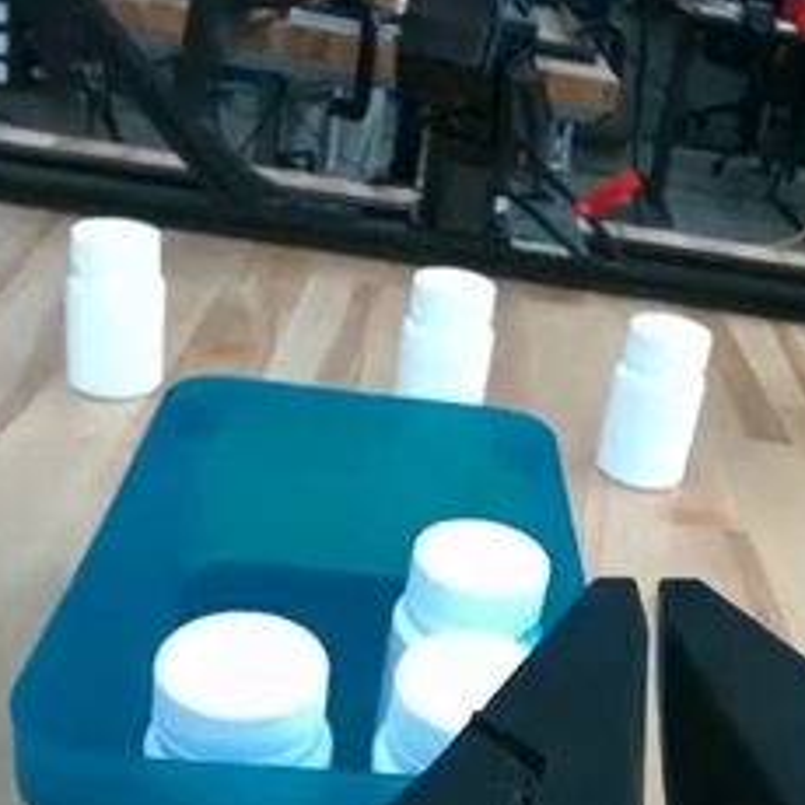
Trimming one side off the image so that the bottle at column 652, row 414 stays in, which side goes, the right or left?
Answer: Left.
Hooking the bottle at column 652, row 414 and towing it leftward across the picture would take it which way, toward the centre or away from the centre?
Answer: Toward the centre.
